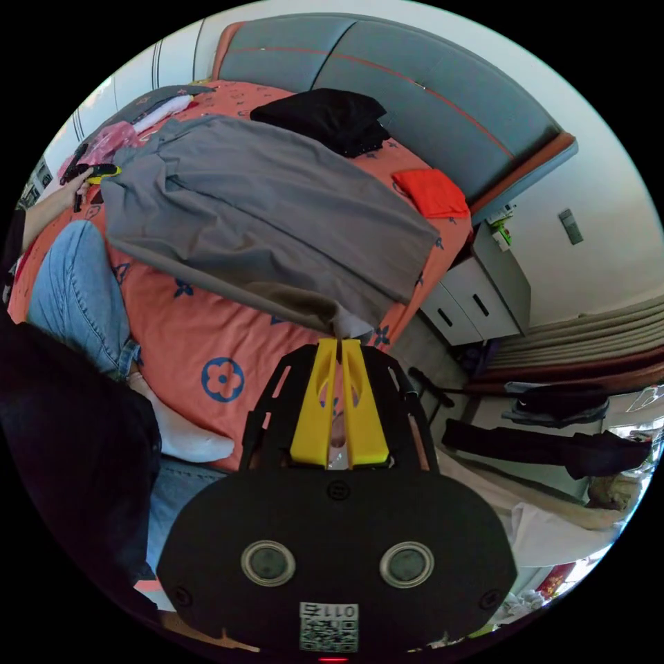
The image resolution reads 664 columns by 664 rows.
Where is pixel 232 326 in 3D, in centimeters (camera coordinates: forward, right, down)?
(30.7, -17.1, -2.2)

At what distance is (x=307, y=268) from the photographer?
34.9cm

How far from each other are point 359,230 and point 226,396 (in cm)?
43.4

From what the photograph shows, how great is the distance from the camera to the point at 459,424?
604 millimetres

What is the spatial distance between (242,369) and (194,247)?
0.250 metres

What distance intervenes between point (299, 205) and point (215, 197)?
19.7cm

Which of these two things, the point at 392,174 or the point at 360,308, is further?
the point at 392,174

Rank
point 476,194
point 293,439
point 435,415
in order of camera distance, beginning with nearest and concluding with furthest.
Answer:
point 293,439
point 476,194
point 435,415

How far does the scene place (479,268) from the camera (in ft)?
2.132

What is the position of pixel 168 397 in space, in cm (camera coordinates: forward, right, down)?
(26.8, -29.4, 10.4)

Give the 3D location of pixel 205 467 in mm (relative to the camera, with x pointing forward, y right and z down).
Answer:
(268, -235, 236)

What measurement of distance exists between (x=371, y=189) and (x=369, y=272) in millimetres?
295

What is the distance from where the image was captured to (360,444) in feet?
0.203

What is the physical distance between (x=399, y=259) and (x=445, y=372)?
1119 millimetres

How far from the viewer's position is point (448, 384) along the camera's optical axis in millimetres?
1231

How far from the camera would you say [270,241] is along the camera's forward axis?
34.7 cm

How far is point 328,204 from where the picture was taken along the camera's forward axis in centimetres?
38.9

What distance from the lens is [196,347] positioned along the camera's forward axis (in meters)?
0.287

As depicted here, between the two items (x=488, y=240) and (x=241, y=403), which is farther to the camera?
(x=488, y=240)

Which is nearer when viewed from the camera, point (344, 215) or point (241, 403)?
point (241, 403)

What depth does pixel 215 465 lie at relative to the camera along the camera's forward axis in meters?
0.287

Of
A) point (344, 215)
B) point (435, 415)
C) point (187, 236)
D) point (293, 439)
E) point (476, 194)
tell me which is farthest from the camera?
point (435, 415)

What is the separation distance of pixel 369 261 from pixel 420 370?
98.9 cm
